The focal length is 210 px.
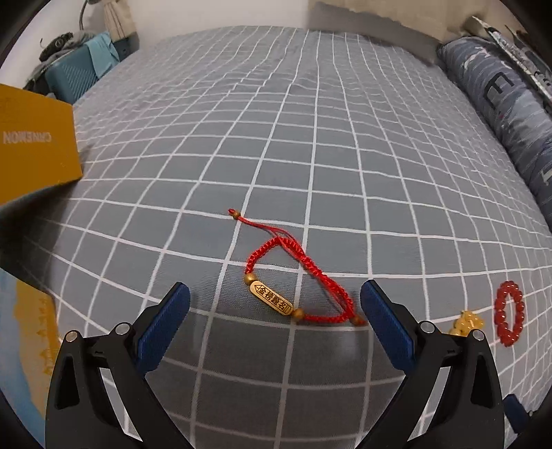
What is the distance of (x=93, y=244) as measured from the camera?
138 mm

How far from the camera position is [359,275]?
0.13 meters

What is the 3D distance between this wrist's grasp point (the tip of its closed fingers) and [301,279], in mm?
18

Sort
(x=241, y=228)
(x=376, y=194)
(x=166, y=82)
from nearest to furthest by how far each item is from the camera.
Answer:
(x=241, y=228) → (x=376, y=194) → (x=166, y=82)

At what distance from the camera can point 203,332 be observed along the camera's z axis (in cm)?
11.0

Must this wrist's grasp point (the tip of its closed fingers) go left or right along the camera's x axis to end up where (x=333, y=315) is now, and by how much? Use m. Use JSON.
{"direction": "right", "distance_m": 0.036}

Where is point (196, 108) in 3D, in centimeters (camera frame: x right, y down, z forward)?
(-11.7, -17.8, 27.0)

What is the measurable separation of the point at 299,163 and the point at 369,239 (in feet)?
0.31

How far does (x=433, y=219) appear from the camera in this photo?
6.30 inches

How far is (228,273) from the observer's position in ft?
0.43

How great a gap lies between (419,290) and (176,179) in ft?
0.74

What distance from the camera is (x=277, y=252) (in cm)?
14.1

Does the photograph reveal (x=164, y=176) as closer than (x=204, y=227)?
No

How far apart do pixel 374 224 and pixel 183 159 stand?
0.626ft

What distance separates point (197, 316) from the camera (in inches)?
4.55

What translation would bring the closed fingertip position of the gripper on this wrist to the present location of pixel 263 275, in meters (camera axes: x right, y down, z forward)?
(-0.006, -0.004, 0.002)

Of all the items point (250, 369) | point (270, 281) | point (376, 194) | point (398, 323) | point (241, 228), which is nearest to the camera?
point (398, 323)

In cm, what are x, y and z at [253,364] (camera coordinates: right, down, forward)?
(-1.1, 7.8, 10.1)

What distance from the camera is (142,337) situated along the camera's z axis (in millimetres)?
61

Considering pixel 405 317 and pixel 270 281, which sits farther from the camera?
pixel 270 281

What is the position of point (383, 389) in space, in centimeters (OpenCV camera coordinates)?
(6.7, 9.9, 8.7)

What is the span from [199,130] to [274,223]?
0.546 ft

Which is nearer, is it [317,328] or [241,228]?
[317,328]

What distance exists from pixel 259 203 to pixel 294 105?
7.57 inches

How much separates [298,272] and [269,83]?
0.34 meters

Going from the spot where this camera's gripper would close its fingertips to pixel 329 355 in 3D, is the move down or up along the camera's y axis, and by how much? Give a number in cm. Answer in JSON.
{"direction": "down", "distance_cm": 3.9}

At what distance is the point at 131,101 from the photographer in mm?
327
